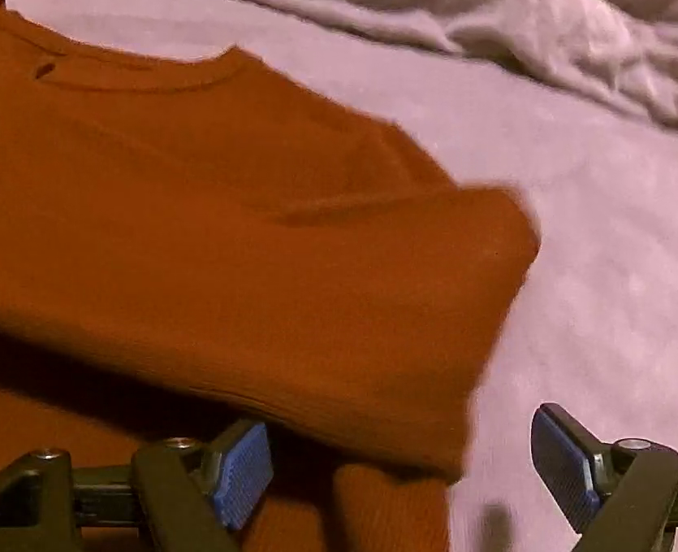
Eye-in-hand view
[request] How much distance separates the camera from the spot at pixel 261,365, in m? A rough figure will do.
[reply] Approx. 0.14 meters.
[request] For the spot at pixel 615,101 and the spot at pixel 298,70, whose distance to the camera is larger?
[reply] The spot at pixel 615,101.
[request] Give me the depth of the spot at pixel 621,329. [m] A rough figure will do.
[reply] Approx. 0.26 meters.
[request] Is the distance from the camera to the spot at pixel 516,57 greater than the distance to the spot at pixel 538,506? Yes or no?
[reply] Yes.
